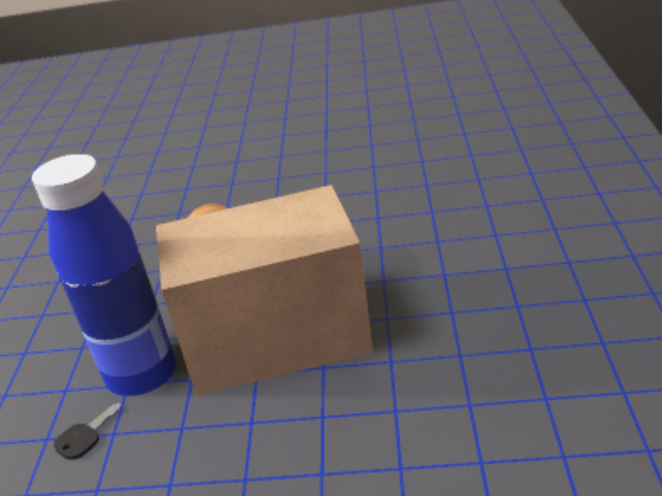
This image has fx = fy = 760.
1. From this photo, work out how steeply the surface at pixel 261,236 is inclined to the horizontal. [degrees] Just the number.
0
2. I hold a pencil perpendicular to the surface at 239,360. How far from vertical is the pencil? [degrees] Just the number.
90
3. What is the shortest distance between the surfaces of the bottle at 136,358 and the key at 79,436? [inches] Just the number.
0.3
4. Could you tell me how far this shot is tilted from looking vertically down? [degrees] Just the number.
57
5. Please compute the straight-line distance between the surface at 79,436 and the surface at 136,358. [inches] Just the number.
2.0
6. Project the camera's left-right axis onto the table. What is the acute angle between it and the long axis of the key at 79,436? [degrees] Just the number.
53
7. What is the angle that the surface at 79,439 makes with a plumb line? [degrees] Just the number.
89
